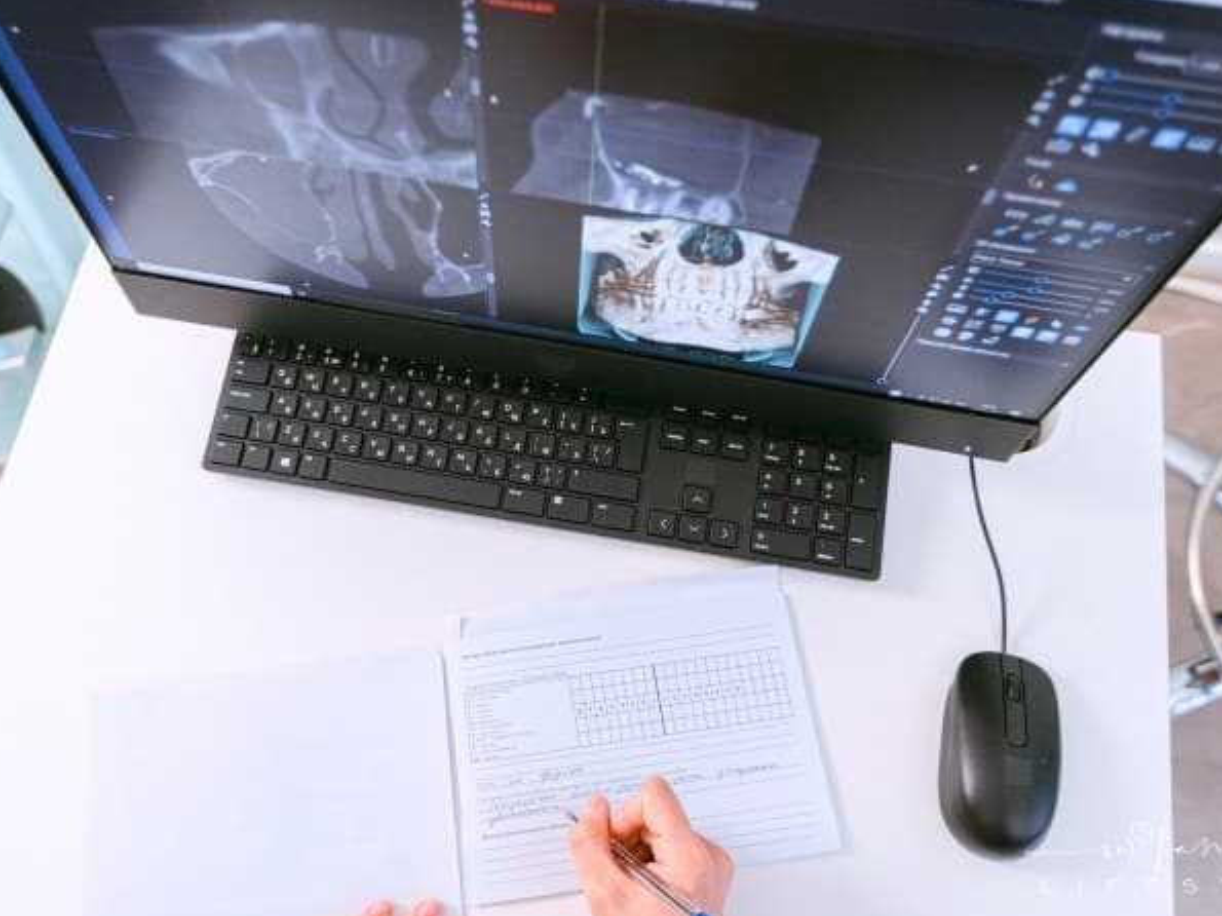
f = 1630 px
The span of the computer mouse seen at (999, 754) from edge to edge is 6.7 centimeters.
The real-world width of the printed form seen at (635, 726) is close to 20.6 centimeters.
Measured end to end, the computer mouse seen at (999, 754) is approximately 11.4 centimeters.
